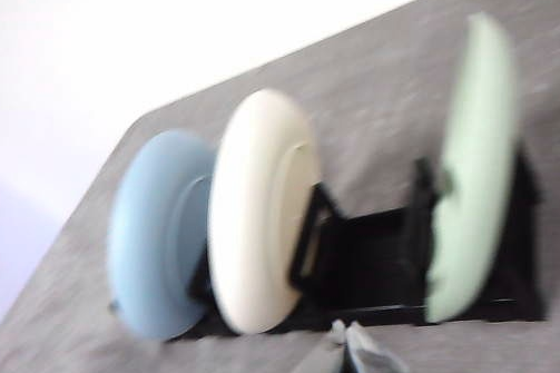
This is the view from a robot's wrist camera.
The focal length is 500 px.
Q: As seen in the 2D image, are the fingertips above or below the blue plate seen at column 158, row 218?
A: In the 2D image, the fingertips are below the blue plate seen at column 158, row 218.
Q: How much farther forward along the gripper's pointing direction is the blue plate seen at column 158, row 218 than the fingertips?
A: About 27.5 cm along the axis.
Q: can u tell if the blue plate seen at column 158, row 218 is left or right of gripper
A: The blue plate seen at column 158, row 218? left.
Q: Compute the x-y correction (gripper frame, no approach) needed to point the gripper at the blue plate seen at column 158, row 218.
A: The gripper should go 15.3 cm left and 5.8 cm down.
